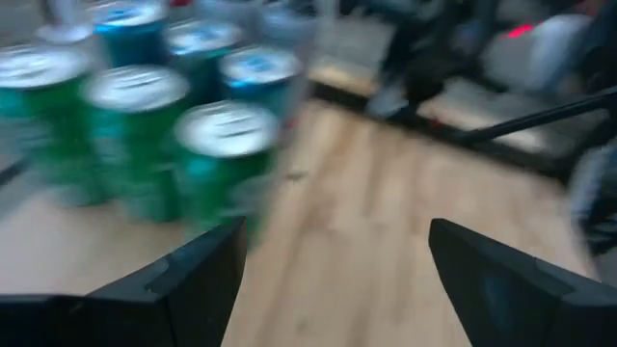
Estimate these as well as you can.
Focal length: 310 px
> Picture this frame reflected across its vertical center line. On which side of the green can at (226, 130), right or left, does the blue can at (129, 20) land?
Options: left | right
right
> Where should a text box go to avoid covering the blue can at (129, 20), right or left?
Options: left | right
right
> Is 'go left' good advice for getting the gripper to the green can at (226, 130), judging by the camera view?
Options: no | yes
yes
